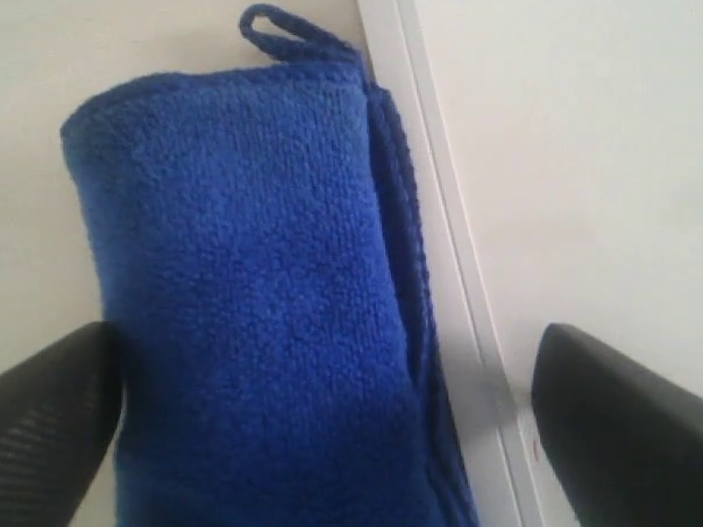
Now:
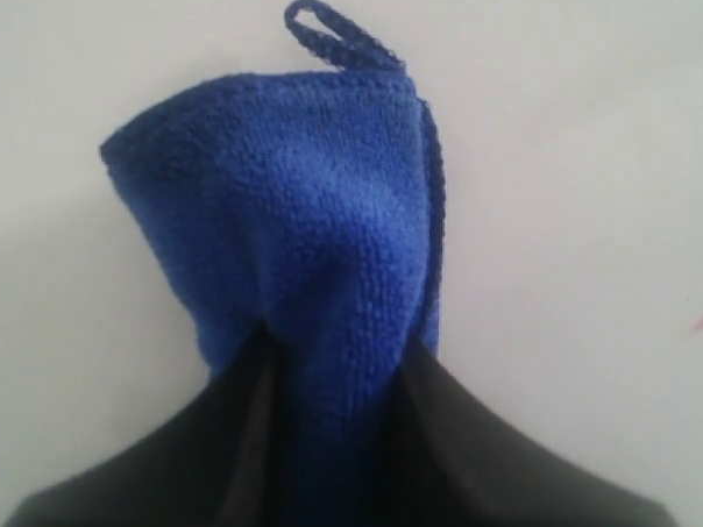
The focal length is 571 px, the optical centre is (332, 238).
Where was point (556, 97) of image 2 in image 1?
out of view
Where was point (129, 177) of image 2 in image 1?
moved
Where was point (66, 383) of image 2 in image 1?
out of view
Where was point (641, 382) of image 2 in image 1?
out of view
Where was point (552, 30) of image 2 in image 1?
out of view
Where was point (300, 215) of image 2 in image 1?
moved
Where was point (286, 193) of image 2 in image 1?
moved
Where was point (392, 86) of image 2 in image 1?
moved
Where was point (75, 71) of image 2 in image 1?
out of view
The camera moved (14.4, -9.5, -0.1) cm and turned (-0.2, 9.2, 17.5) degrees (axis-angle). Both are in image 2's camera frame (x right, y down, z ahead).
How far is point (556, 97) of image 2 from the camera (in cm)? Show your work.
In image 1: out of view, so can't triangulate
Depth: about 16.3 cm
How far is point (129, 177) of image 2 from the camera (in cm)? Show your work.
In image 1: it moved, so can't triangulate
Depth: about 10.9 cm
